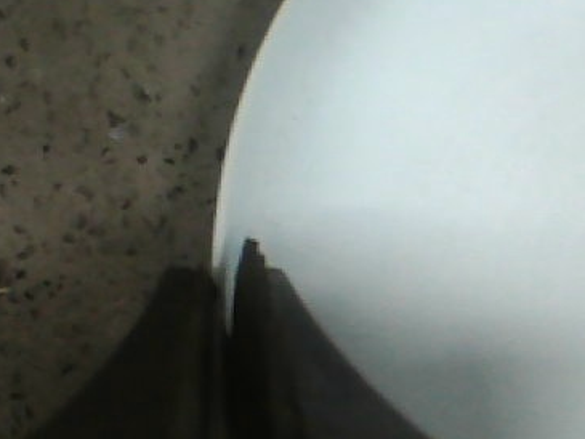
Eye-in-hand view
Is the point at [326, 80] located more distant from the camera compared to the point at [308, 382]?
Yes

Find the depth of the point at [286, 103].
141 millimeters

Can you tell me whether the point at [265, 386] or the point at [358, 314] is closer to the camera?
The point at [265, 386]

what is distance of the point at [358, 16] to the camera
144 millimeters

